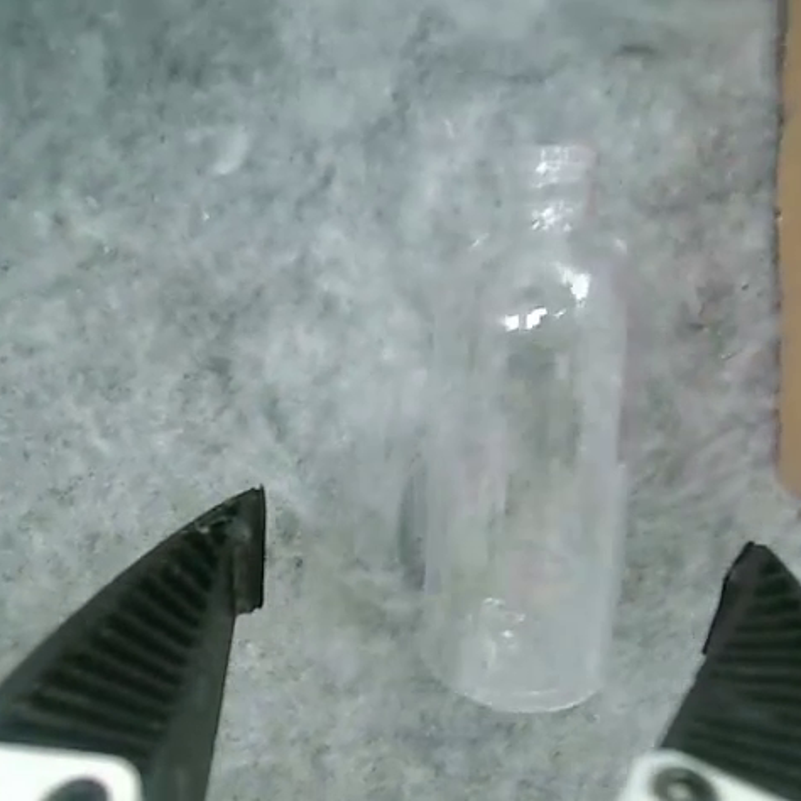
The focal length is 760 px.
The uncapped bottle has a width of 48 millimeters.
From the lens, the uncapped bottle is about 185 millimeters away.
